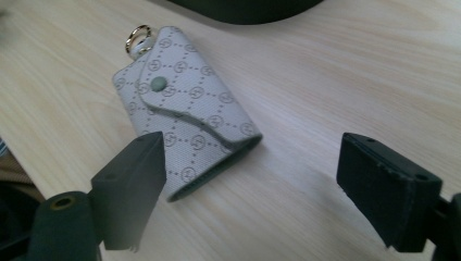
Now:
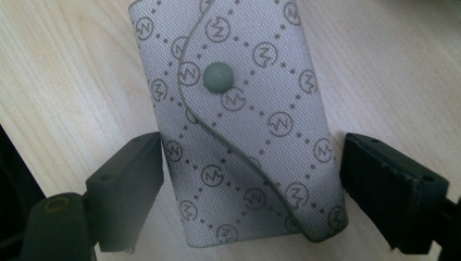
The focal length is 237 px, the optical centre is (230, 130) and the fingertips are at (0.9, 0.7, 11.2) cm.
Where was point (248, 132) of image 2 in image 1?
[180, 102]
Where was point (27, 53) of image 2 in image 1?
[56, 133]
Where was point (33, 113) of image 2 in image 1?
[57, 167]
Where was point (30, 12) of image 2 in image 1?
[59, 111]
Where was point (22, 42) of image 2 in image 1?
[53, 129]
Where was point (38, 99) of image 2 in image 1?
[62, 157]
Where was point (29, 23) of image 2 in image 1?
[58, 117]
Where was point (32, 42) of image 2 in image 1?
[59, 127]
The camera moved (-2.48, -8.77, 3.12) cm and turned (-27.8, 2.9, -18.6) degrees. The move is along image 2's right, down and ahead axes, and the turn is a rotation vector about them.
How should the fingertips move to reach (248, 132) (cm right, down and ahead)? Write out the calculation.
In image 1: (180, 102)
Lens distortion: small
With the camera's turn undone = (180, 102) rotated by (27.8, -2.9, 18.6) degrees = (191, -54)
Shift in y = -54 − 132 = -186 px
Pixels from centre = -54 − 130 = -184 px
Depth = (focal length × move down − pixels from centre × move ahead) ÷ shift = (237 × (-8.77) − (-184) × 3.12) ÷ (-186) = (-2078.49 − (-574.08)) ÷ (-186) = -1504.41 ÷ (-186) = 8.1 cm
Right of the camera = (x − centre x) × depth ÷ focal length = (248 − 230) × 8.1 ÷ 237 = 0.6 cm
Down from the camera = (y − centre y) × depth ÷ focal length = (132 − 130) × 8.1 ÷ 237 = 0.1 cm
From the fingertips = (right, down, depth) − fingertips = (0.6, 0.1, 8.1) − (0.9, 0.7, 11.2) = (-0.3, -0.6, -3.1) cm
Would the fingertips close on that exact spot? maybe
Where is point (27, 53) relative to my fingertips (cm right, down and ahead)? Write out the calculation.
In image 1: (56, 133)
Lens distortion: small
With the camera's turn undone = (56, 133) rotated by (27.8, -2.9, 18.6) degrees = (31, -69)
Shift in y = -69 − 53 = -122 px
Pixels from centre = -69 − 130 = -199 px
Depth = (focal length × move down − pixels from centre × move ahead) ÷ shift = (237 × (-8.77) − (-199) × 3.12) ÷ (-122) = (-2078.49 − (-620.88)) ÷ (-122) = -1457.61 ÷ (-122) = 11.9 cm
Right of the camera = (x − centre x) × depth ÷ focal length = (27 − 230) × 11.9 ÷ 237 = -10.2 cm
Down from the camera = (y − centre y) × depth ÷ focal length = (53 − 130) × 11.9 ÷ 237 = -3.9 cm
From the fingertips = (right, down, depth) − fingertips = (-10.2, -3.9, 11.9) − (0.9, 0.7, 11.2) = (-11.1, -4.6, 0.7) cm
Would the fingertips close on that exact spot? no
